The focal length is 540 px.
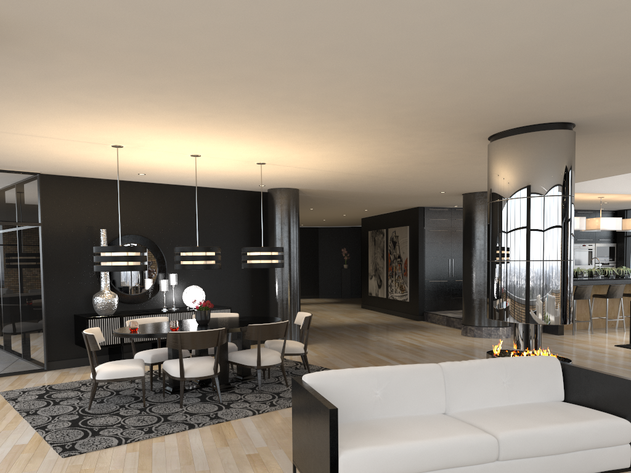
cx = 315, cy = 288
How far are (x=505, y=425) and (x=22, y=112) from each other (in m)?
4.33

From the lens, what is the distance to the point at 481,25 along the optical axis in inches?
112

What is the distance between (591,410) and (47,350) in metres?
6.86

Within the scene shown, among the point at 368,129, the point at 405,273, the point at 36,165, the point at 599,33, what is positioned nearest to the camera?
the point at 599,33

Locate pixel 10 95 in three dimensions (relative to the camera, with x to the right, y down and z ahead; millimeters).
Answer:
(-2215, -1404, 3946)

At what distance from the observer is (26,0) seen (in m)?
2.52

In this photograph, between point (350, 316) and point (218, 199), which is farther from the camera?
point (350, 316)

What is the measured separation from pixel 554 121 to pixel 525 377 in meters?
2.47

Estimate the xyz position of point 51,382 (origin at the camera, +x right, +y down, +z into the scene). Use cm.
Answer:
(-334, 119, 689)

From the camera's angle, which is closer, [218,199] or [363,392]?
[363,392]

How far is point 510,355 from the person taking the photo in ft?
17.8

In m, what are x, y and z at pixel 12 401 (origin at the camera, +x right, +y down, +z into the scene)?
(-3.27, 1.22, 5.88)

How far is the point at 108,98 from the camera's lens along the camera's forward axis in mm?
4060

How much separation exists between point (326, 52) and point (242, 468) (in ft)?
9.45

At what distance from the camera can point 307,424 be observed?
3.24 m

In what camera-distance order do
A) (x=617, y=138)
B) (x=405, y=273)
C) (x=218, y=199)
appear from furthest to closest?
(x=405, y=273)
(x=218, y=199)
(x=617, y=138)

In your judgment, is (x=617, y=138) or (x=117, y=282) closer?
(x=617, y=138)

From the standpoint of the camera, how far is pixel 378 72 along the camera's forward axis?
3546 mm

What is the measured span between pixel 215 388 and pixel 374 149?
3260 millimetres

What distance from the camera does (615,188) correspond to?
1068 cm

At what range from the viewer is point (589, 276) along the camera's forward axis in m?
11.0

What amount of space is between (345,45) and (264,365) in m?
3.88

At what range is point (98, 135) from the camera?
17.3 ft
